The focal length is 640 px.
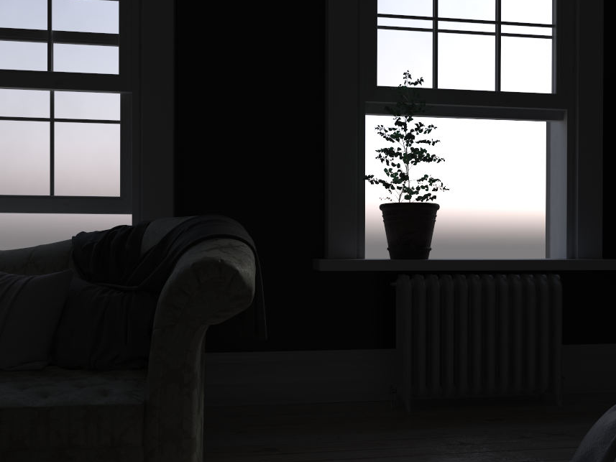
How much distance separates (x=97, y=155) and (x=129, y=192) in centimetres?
29

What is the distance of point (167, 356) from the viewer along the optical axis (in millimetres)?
2285

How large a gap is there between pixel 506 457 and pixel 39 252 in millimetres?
2500

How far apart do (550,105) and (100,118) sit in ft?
9.38

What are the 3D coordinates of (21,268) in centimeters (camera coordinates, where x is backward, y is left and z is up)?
(-320, 142, -19)

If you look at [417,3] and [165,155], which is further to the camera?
[417,3]

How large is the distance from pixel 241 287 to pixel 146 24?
7.19ft

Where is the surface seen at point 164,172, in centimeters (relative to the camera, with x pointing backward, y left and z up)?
(-381, 85, 35)

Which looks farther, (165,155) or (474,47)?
(474,47)

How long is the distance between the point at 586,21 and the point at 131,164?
3.07 meters

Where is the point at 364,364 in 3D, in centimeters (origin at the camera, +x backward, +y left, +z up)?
(-405, -36, -86)

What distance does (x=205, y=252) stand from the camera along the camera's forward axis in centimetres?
247

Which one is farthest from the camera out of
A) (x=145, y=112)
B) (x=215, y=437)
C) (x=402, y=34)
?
(x=402, y=34)

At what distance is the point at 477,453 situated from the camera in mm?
2981

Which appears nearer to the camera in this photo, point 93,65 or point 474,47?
point 93,65

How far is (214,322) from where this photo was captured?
7.61 ft

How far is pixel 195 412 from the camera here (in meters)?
2.34

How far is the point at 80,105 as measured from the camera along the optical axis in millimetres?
3870

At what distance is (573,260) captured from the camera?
3.97 metres

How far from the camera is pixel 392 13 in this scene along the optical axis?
408cm

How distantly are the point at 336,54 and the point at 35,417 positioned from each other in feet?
8.85

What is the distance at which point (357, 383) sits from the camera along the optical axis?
4.04 m

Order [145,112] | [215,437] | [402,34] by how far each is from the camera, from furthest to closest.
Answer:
1. [402,34]
2. [145,112]
3. [215,437]
